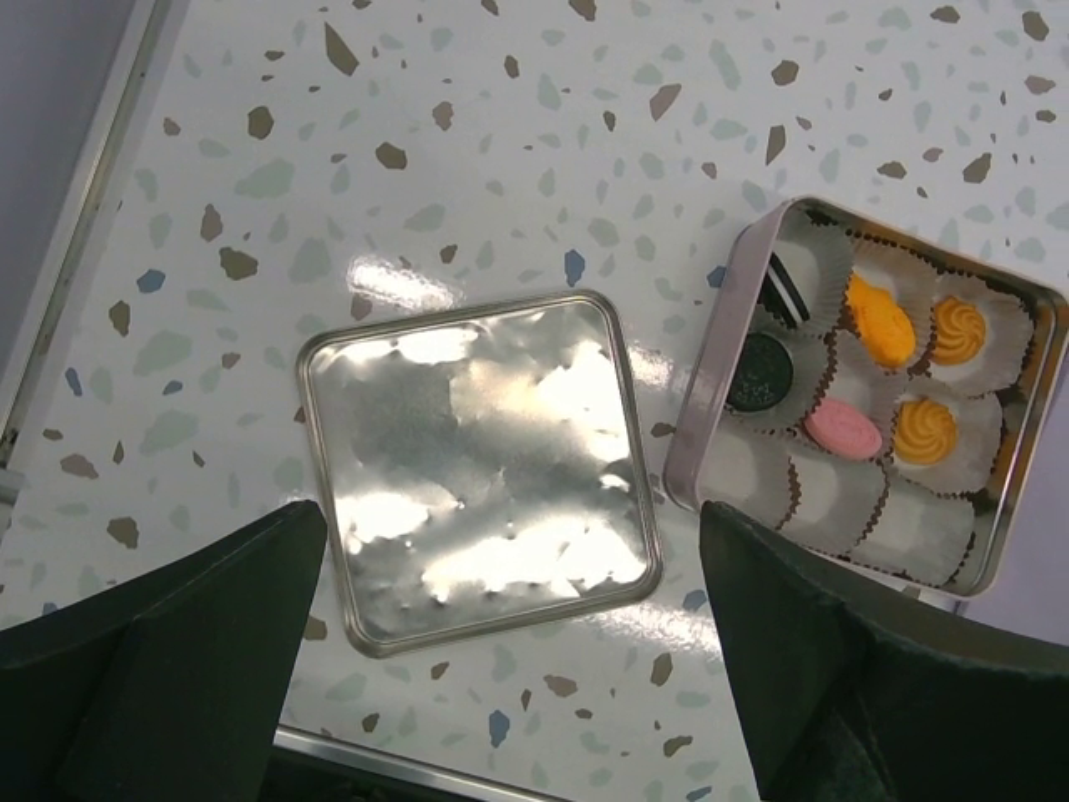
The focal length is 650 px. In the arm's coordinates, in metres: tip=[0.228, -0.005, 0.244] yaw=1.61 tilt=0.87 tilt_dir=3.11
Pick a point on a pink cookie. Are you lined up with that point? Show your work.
Pink cookie: pixel (837, 425)
Going straight down, the gripper lands at: (492, 459)
Offset right in the image ≈ 0.194 m
Offset up in the image ≈ 0.019 m
Image right, in the arm's axes = (cos(yaw), sin(yaw)) = (cos(1.61), sin(1.61)) = (-0.039, 0.999)
Image up, in the arm's axes = (-sin(yaw), cos(yaw)) = (-0.999, -0.039)
Move = offset right * image right + offset up * image up = 0.194 * (-0.039, 0.999) + 0.019 * (-0.999, -0.039) = (-0.027, 0.193) m
New position = tip + move = (0.228, -0.005) + (-0.027, 0.193) = (0.201, 0.188) m
Distance to move = sqrt((-0.027)^2 + 0.193^2) = 0.195 m
Lined up (within 0.02 m)? 0.195 >= 0.02, so no
